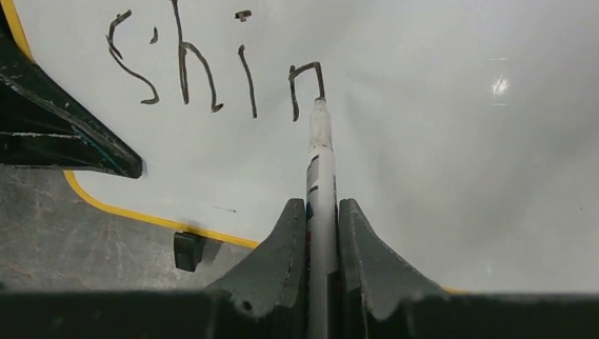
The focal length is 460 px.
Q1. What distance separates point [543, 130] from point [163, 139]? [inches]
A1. 7.5 inches

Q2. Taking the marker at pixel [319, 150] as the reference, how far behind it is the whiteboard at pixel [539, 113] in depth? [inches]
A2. 1.1 inches

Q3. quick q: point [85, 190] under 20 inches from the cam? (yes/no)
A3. yes

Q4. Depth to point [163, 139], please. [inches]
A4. 9.9 inches

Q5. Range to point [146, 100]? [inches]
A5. 9.3 inches

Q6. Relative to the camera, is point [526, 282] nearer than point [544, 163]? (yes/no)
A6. no

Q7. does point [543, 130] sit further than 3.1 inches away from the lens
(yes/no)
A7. yes

